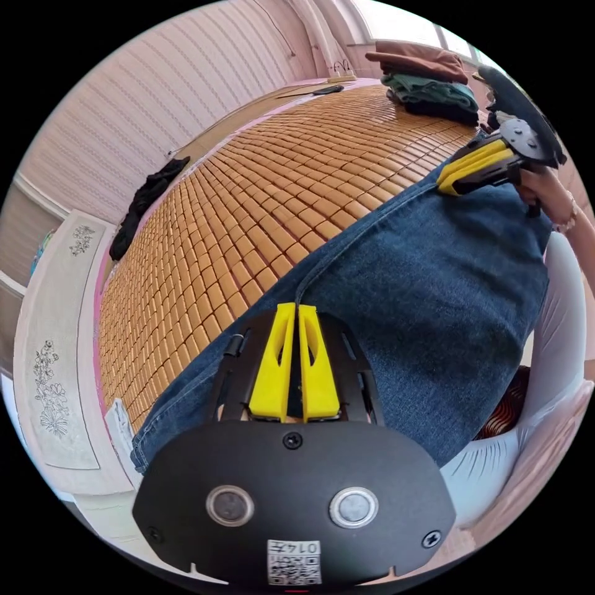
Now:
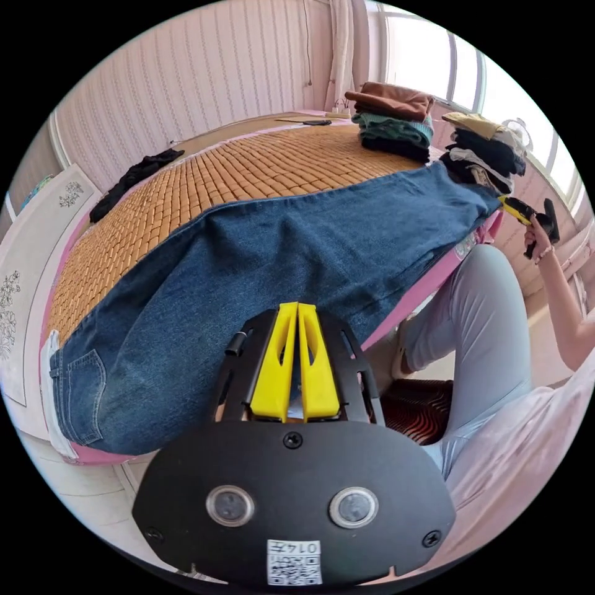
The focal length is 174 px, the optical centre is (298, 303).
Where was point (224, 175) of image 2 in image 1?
[267, 174]
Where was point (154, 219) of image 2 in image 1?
[196, 253]
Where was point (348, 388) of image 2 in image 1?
on the gripper
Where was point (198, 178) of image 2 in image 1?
[230, 184]
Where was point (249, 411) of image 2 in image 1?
on the gripper
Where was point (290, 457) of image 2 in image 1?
on the gripper
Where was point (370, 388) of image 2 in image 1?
on the gripper
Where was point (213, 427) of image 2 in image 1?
on the gripper
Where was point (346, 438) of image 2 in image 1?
on the gripper
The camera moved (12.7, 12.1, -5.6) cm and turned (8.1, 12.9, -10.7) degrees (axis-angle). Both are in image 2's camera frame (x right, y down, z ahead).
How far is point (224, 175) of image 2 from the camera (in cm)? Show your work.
Match in image 1: (267, 174)
Lens distortion: too large to triangulate
Depth ≈ 42.2 cm
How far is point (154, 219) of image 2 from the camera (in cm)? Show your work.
Match in image 1: (196, 253)
Lens distortion: too large to triangulate
Depth ≈ 34.7 cm
